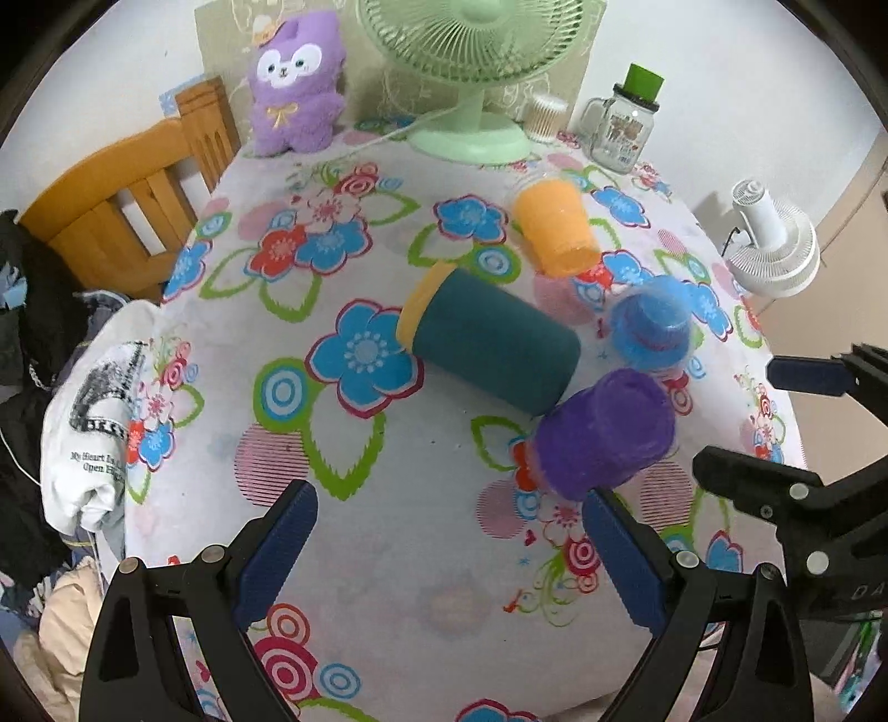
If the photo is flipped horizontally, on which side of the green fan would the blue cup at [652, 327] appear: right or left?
Left
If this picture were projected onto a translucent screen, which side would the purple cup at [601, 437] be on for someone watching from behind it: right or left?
Left
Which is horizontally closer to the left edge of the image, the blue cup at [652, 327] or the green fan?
The green fan
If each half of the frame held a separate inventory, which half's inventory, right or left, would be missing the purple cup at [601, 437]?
Left
